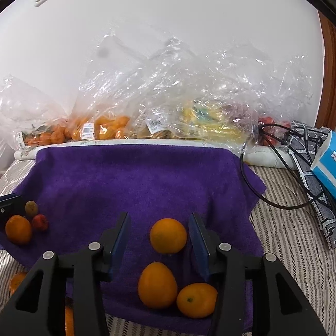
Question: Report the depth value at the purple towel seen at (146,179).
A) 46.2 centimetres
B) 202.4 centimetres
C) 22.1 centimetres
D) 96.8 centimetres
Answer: C

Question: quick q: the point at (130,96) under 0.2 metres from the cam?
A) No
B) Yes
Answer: A

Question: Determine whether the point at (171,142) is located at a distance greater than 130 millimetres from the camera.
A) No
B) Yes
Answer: B

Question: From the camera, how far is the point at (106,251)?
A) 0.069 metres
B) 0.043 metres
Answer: A

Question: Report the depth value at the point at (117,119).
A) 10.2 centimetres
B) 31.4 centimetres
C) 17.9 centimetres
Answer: B

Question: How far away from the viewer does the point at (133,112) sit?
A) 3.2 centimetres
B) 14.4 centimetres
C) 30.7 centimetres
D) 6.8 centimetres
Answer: C

